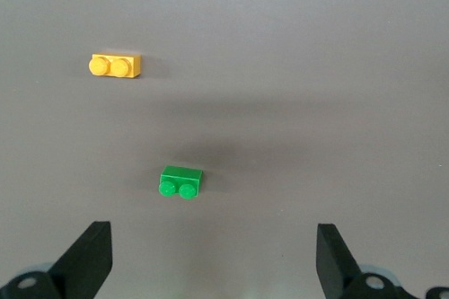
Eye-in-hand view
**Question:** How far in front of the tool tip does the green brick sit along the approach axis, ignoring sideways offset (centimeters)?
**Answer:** 37.3

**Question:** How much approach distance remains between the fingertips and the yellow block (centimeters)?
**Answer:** 34.8

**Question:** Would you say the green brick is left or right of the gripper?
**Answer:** left

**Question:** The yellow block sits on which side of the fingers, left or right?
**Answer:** left

